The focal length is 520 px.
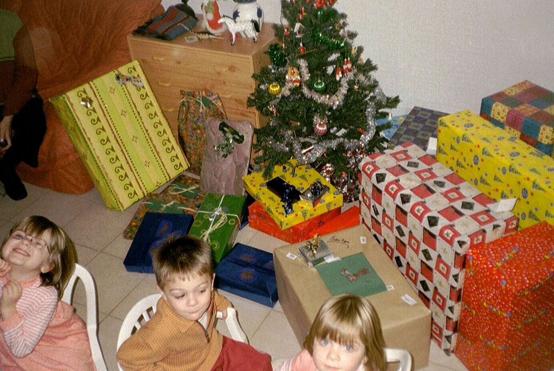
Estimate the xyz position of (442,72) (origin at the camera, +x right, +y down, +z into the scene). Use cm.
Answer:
(104, -71, 328)

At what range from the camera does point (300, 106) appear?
118 inches

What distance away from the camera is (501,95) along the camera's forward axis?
267cm

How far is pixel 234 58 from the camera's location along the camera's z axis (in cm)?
329

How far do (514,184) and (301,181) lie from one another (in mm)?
1300

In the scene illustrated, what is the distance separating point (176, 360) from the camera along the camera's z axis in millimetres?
1905

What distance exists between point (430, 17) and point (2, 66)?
2915mm

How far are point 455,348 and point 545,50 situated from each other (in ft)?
5.58

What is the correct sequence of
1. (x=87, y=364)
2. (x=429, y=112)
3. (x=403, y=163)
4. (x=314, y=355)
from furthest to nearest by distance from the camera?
1. (x=429, y=112)
2. (x=403, y=163)
3. (x=87, y=364)
4. (x=314, y=355)

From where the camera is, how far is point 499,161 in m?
2.33

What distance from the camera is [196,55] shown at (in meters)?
3.42

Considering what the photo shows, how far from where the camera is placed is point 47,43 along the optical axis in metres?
4.12

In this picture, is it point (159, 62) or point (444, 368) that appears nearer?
point (444, 368)

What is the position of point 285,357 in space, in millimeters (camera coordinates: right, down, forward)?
(39, 834, 2561)

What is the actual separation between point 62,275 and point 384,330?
53.4 inches

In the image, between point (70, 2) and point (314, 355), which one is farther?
point (70, 2)

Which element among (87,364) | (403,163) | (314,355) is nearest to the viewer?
(314,355)

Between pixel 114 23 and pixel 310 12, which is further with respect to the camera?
pixel 114 23

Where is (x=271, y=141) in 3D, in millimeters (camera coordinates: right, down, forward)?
(-32, -272, 3211)

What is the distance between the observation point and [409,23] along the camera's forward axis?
3.21m

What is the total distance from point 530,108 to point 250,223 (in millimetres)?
1735

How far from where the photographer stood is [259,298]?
9.22ft

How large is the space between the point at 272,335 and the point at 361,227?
711 mm
